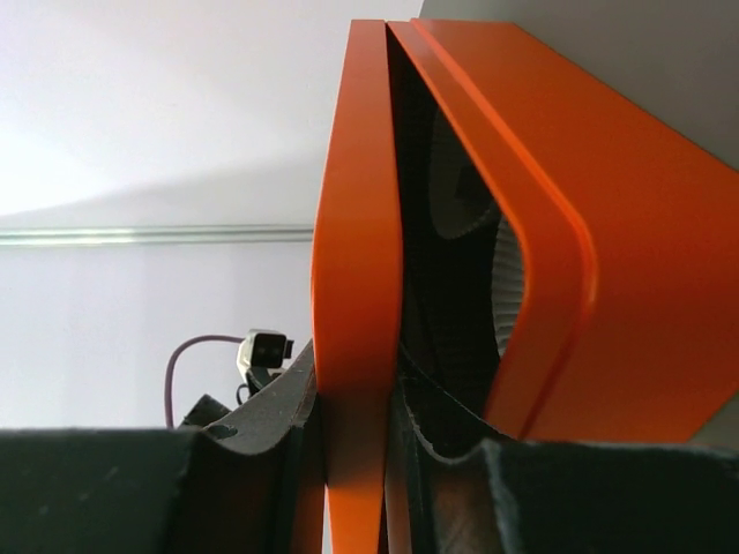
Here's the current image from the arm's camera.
### I'd like the distance from the camera to point (151, 132). I need it in mm.
About 556mm.

### Say the depth of point (423, 189). I need it in mm.
Roughly 272mm.

### How far is point (381, 209) from where the picture was taken? I need it in mm.
Close to 94mm.

### Is point (231, 379) nearer than 500mm to the camera or not? Return a boolean.
False

